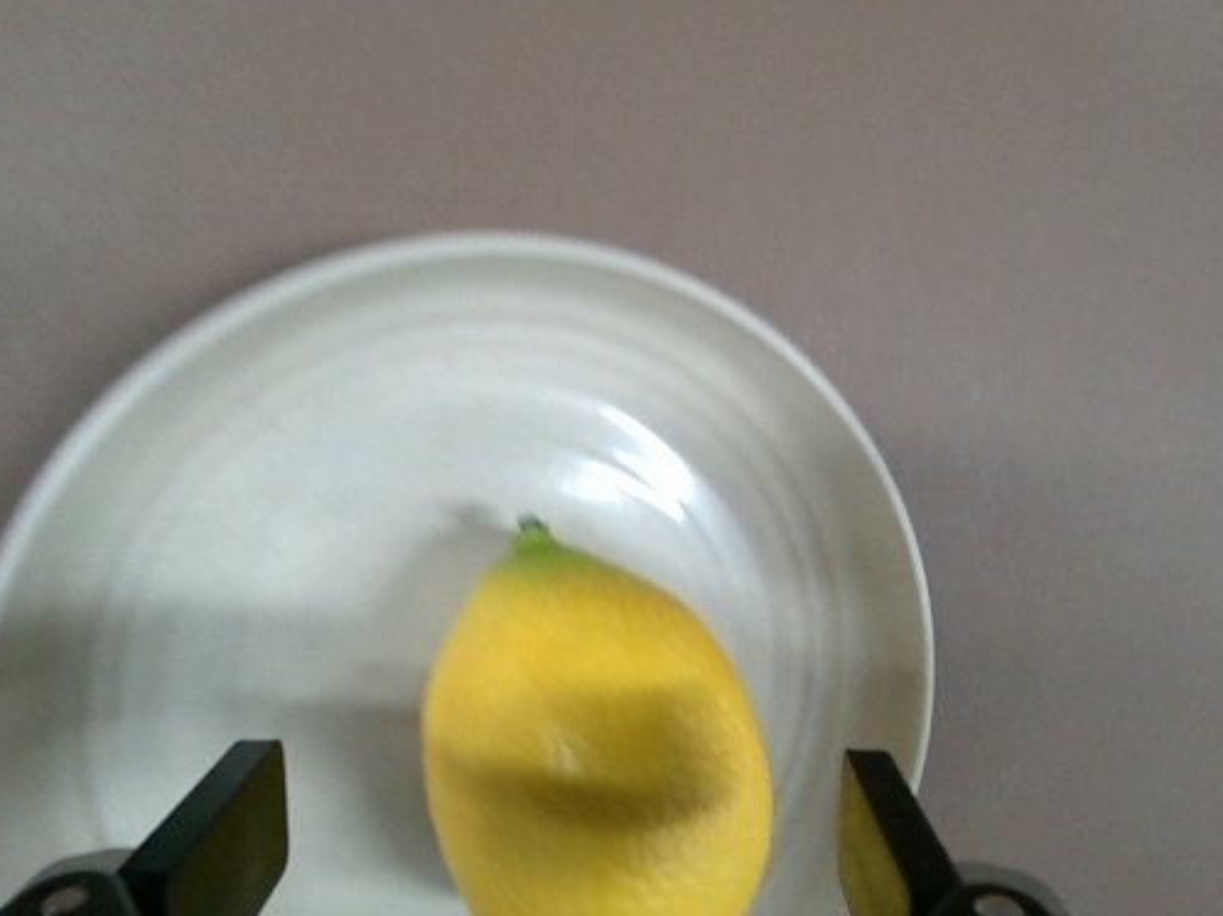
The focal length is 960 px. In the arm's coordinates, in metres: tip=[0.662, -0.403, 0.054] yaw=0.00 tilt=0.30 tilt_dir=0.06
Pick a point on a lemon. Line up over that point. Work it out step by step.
Lemon: pixel (597, 782)
Where the gripper would land: (564, 795)
Offset right in the image: about 0.004 m
Offset up in the image: about 0.005 m
Image right, in the arm's axes = (cos(yaw), sin(yaw)) = (cos(0.00), sin(0.00)) = (1.000, 0.000)
Image up, in the arm's axes = (-sin(yaw), cos(yaw)) = (0.000, 1.000)
Move = offset right * image right + offset up * image up = 0.004 * (1.000, 0.000) + 0.005 * (0.000, 1.000) = (0.004, 0.005) m
New position = tip + move = (0.662, -0.403) + (0.004, 0.005) = (0.666, -0.398) m
Length of the move = sqrt(0.004^2 + 0.005^2) = 0.006 m
Lined up to begin with (within 0.02 m)? 0.006 < 0.02, so yes
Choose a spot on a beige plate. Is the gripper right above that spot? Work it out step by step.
Beige plate: pixel (200, 521)
Where the gripper would land: (564, 795)
Offset right in the image: about -0.062 m
Offset up in the image: about 0.045 m
Image right, in the arm's axes = (cos(yaw), sin(yaw)) = (cos(0.00), sin(0.00)) = (1.000, 0.000)
Image up, in the arm's axes = (-sin(yaw), cos(yaw)) = (0.000, 1.000)
Move = offset right * image right + offset up * image up = -0.062 * (1.000, 0.000) + 0.045 * (0.000, 1.000) = (-0.062, 0.045) m
New position = tip + move = (0.662, -0.403) + (-0.062, 0.045) = (0.600, -0.358) m
Length of the move = sqrt((-0.062)^2 + 0.045^2) = 0.077 m
Lined up (within 0.02 m)? 0.077 >= 0.02, so no
